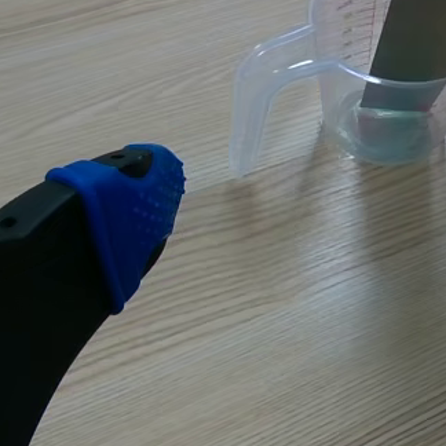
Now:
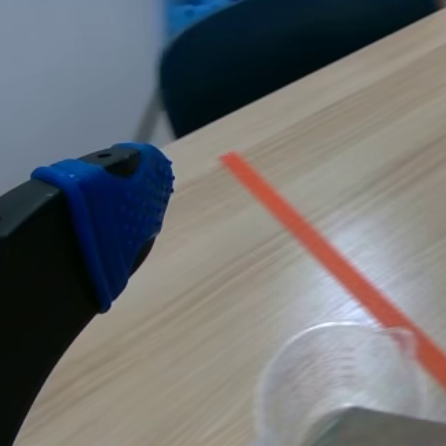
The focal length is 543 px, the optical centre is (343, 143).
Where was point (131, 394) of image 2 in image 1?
[175, 25]
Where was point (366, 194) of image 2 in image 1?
out of view
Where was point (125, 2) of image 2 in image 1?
out of view
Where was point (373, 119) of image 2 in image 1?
out of view
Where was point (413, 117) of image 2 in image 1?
out of view
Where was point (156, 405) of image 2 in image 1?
[198, 39]
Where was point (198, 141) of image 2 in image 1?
out of view
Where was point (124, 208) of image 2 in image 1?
on the gripper
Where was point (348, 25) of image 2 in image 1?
out of view
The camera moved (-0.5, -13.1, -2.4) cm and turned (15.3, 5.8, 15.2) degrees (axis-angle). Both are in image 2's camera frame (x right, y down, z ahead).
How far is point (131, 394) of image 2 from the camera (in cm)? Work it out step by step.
In image 1: (175, 25)
Lens distortion: small
With the camera's turn undone = (175, 25) rotated by (-15.3, -5.8, -15.2) degrees = (108, 225)
Parallax in y = 225 - 394 = -169 px
Pixels from centre = 225 - 143 = 82 px
Depth = (focal length × move down - pixels from centre × move ahead) / parallax = (543 × (-13.1) - 82 × (-2.4)) / (-169) = (-7113.3 - (-196.8)) / (-169) = -6916.5 / (-169) = 40.9 cm
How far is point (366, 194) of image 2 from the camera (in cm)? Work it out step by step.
In image 1: out of view, so can't triangulate
Estimated depth ≈ 53.9 cm
